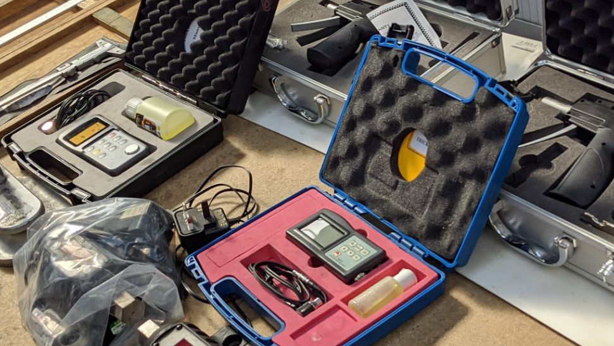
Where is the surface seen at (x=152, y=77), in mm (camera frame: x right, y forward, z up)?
(-309, 1804, 190)

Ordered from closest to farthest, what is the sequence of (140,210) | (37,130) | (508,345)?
(508,345) → (140,210) → (37,130)

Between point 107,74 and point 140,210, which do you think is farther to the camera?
point 107,74

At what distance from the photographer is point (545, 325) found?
122cm

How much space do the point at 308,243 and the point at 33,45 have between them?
101 centimetres

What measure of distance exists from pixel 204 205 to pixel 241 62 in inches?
12.8

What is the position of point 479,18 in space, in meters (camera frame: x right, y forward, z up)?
(0.32, 1.66, 0.28)

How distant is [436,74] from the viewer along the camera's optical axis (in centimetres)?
148

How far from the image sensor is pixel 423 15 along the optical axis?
171 cm

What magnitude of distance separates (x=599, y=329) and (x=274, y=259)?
0.49m

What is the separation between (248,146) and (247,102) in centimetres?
14

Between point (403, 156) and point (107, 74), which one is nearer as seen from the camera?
point (403, 156)

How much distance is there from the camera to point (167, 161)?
1614 mm

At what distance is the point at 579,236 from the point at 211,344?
20.6 inches

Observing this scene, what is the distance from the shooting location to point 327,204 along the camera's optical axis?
1.44 m

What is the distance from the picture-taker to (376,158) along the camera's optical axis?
1433 millimetres

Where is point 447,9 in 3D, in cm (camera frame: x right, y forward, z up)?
(27, 171, 31)

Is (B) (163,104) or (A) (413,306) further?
(B) (163,104)

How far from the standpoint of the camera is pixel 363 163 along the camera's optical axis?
1.45m

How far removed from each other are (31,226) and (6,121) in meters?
0.38

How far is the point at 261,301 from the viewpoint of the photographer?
4.25 feet

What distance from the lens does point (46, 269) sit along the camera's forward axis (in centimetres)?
137

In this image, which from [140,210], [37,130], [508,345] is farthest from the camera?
[37,130]
